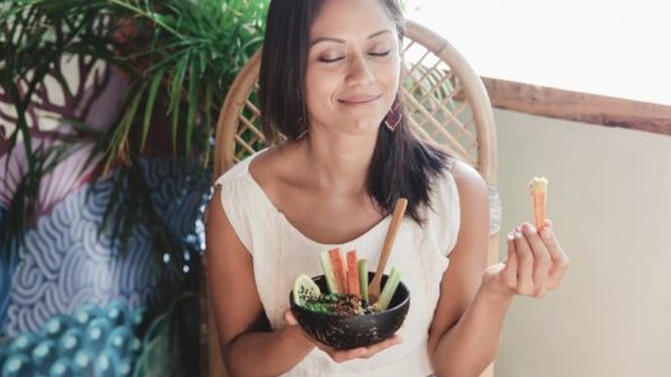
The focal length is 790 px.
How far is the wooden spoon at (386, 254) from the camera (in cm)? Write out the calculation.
Opposite edges: (402, 198), (370, 303)
True size across the line of sight: about 14.3 cm
Size in the image = sqrt((402 - 370)^2 + (303 - 198)^2) = 110 px
Distance from the camera = focal length * true size / size in the image = 790 * 14.3 / 110 = 102.7 cm
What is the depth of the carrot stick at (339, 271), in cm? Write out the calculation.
Opposite edges: (334, 248), (345, 294)
True size across the line of sight: about 6.0 cm
Size in the image = sqrt((345 - 334)^2 + (294 - 248)^2) = 47 px
Distance from the camera = focal length * true size / size in the image = 790 * 6.0 / 47 = 100.9 cm
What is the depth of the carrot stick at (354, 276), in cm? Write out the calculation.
Opposite edges: (351, 250), (354, 295)
True size across the line of sight: about 5.7 cm
Size in the image = sqrt((354 - 351)^2 + (295 - 250)^2) = 45 px
Distance from the camera = focal length * true size / size in the image = 790 * 5.7 / 45 = 100.1 cm
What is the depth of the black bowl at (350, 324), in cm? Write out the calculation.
Opposite edges: (294, 317), (410, 300)
True size across the line of sight: about 13.6 cm
Size in the image = sqrt((410 - 294)^2 + (317 - 300)^2) = 117 px
Distance from the camera = focal length * true size / size in the image = 790 * 13.6 / 117 = 91.8 cm
